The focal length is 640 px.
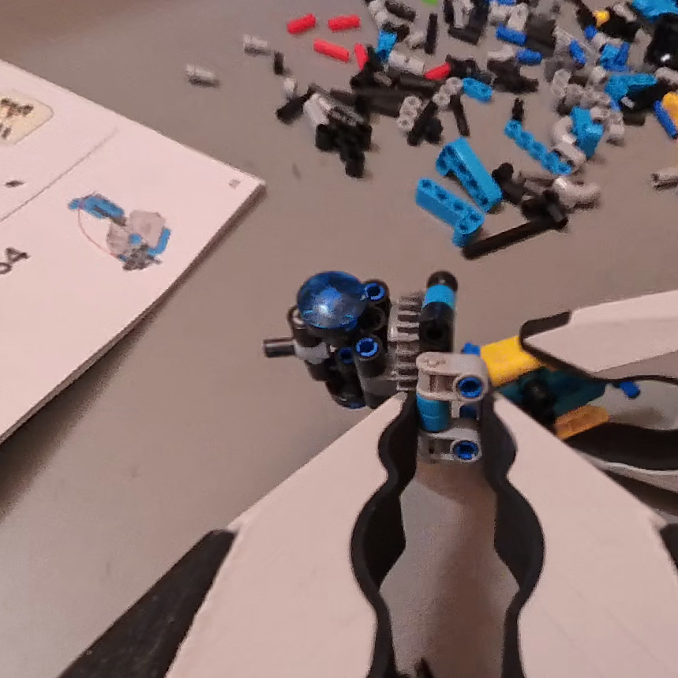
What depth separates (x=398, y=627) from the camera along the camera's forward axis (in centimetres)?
16.5

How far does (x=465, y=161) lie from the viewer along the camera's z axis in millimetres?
275

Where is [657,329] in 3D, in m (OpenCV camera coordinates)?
(0.078, -0.002, 0.146)

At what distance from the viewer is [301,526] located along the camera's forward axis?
0.09 metres

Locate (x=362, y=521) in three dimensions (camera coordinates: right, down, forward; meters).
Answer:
(0.004, 0.028, 0.093)

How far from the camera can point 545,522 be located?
0.290 feet

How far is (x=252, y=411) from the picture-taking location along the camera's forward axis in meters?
0.21

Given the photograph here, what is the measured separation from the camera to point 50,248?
0.24 metres

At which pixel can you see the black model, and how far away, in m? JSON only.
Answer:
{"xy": [370, 335], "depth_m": 0.152}

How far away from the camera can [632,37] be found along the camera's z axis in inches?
14.81

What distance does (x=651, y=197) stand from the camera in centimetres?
29.6
